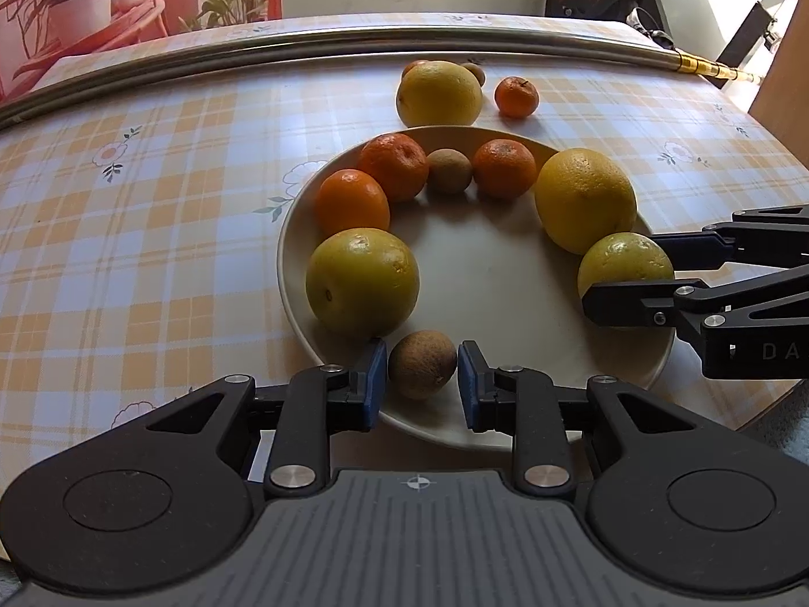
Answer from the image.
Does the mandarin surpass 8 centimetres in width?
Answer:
no
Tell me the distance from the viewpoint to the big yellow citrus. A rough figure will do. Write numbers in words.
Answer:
twenty-seven centimetres
